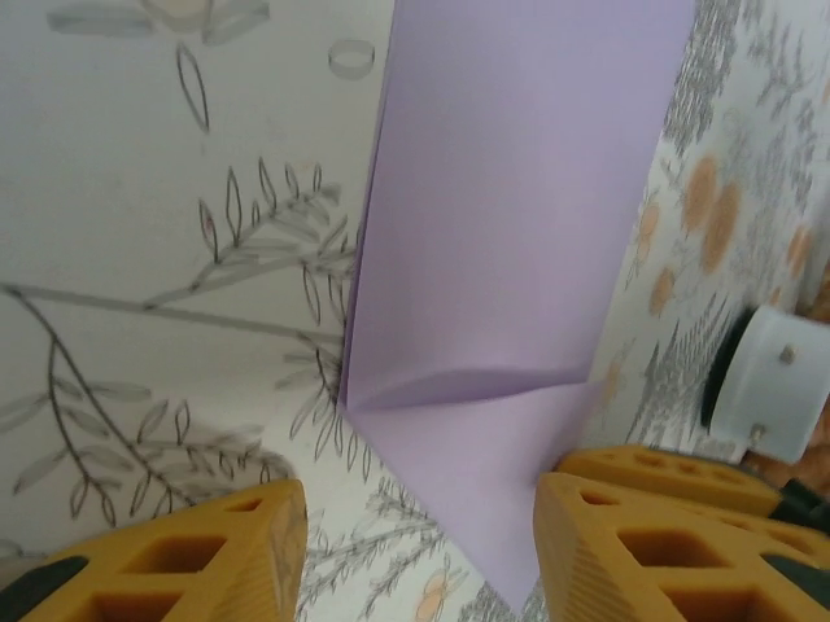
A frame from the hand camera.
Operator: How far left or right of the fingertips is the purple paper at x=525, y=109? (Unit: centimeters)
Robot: Best guess: 2.2 centimeters right.
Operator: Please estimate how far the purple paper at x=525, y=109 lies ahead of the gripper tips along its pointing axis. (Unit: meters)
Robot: The purple paper at x=525, y=109: 0.046 meters.
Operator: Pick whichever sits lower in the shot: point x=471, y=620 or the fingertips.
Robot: Point x=471, y=620 is lower in the shot.
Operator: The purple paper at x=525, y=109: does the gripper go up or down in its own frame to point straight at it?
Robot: The gripper should go up.
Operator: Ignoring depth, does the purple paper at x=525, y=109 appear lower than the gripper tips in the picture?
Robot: No.
